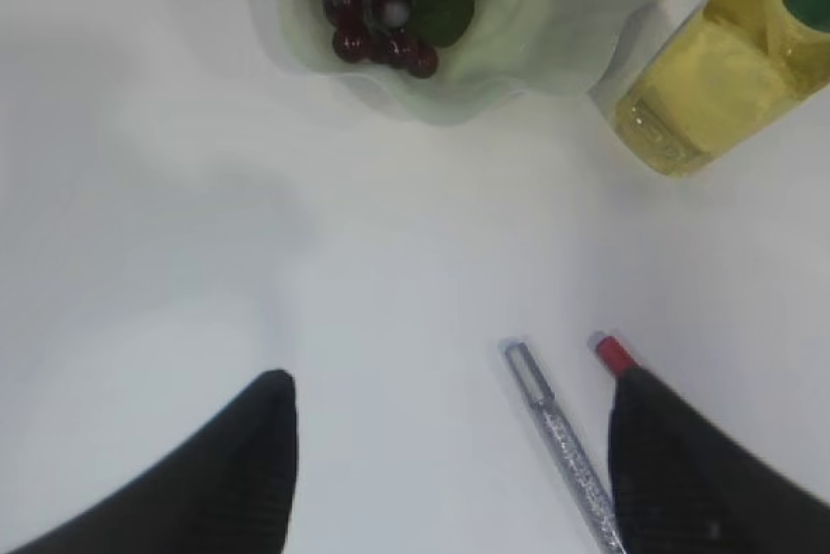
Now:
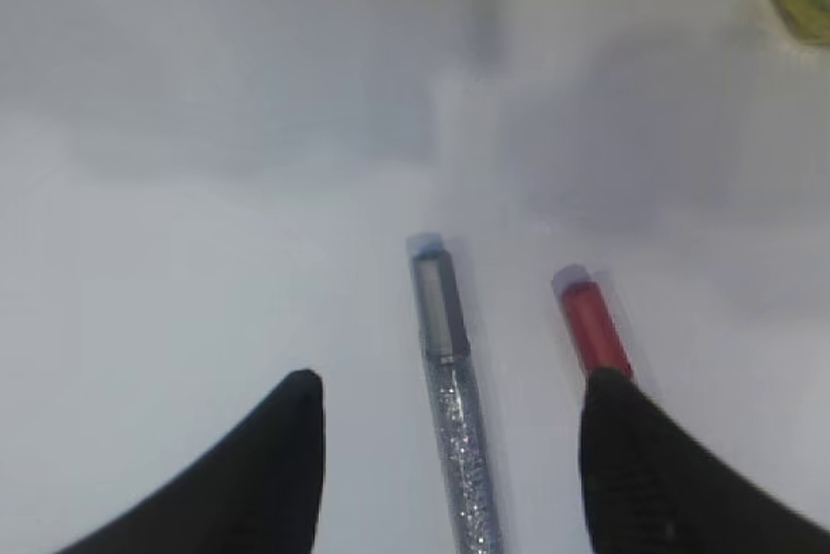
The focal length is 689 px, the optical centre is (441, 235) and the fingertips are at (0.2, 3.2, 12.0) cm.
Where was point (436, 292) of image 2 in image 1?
[523, 365]
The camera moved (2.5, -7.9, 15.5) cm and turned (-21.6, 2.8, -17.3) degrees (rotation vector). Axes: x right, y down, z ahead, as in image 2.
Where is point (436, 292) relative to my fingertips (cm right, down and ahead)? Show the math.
In image 1: (523, 365)
Lens distortion: small
With the camera's turn undone = (523, 365) rotated by (21.6, -2.8, 17.3) degrees = (486, 120)
Shift in y = 120 - 292 = -172 px
Pixels from centre = 120 - 235 = -115 px
Depth = (focal length * move down - pixels from centre * move ahead) / shift = (689 * (-7.9) - (-115) * 15.5) / (-172) = (-5443.1 - (-1782.5)) / (-172) = -3660.6 / (-172) = 21.3 cm
Right of the camera = (x - centre x) * depth / focal length = (436 - 441) * 21.3 / 689 = -0.2 cm
Down from the camera = (y - centre y) * depth / focal length = (292 - 235) * 21.3 / 689 = 1.8 cm
From the fingertips = (right, down, depth) - fingertips = (-0.2, 1.8, 21.3) - (0.2, 3.2, 12.0) = (-0.4, -1.4, 9.3) cm
Between the fingers? no
